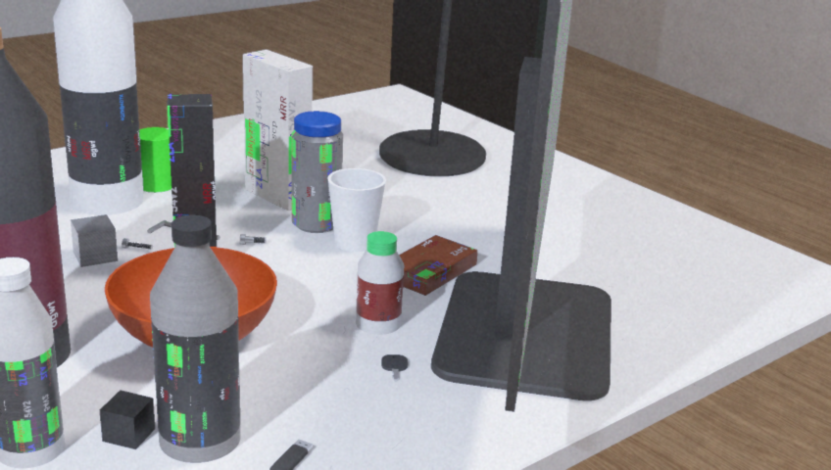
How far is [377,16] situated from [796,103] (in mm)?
2532

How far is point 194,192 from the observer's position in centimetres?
111.4

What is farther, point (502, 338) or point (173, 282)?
point (502, 338)

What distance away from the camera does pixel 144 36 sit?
17.857ft

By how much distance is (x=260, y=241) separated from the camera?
1228 millimetres

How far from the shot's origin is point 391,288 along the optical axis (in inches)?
41.06

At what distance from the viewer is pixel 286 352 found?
1.023 m

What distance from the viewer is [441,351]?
3.349 feet

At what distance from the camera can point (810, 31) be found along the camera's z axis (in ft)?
14.427

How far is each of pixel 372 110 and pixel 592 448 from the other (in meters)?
0.884

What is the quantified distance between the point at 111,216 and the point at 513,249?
1.762 ft

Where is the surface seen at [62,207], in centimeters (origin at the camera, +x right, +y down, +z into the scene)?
(-43.5, -3.4, 130.0)

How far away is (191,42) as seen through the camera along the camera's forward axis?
5.388 metres

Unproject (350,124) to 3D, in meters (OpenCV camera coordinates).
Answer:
(-0.101, -0.170, 1.631)

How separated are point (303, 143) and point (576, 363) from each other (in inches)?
16.49

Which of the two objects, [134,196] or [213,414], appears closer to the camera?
[213,414]

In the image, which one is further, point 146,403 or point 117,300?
point 117,300
